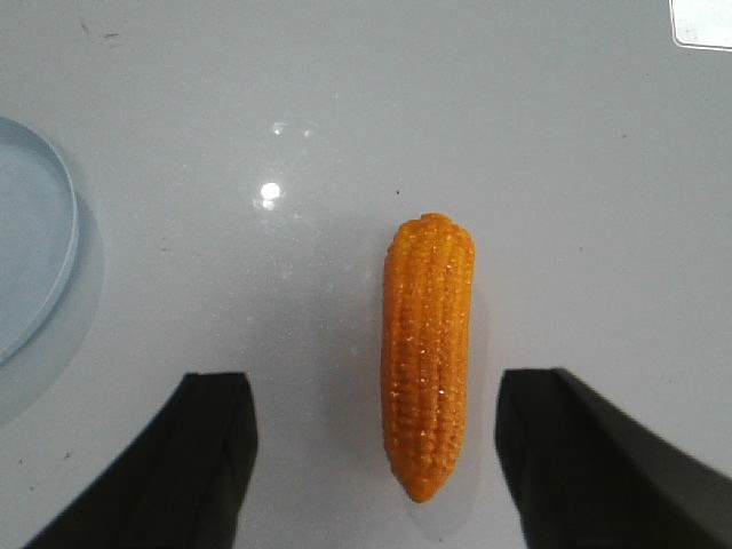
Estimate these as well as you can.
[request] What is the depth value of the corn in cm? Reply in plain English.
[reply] Looking through the camera, the corn is about 27.3 centimeters away.
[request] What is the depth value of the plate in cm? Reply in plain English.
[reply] Looking through the camera, the plate is about 33.7 centimeters away.
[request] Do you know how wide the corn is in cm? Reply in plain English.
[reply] The width of the corn is 3.9 centimeters.
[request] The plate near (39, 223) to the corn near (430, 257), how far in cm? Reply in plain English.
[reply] The real-world distance between the plate near (39, 223) and the corn near (430, 257) is approximately 23.5 centimeters.
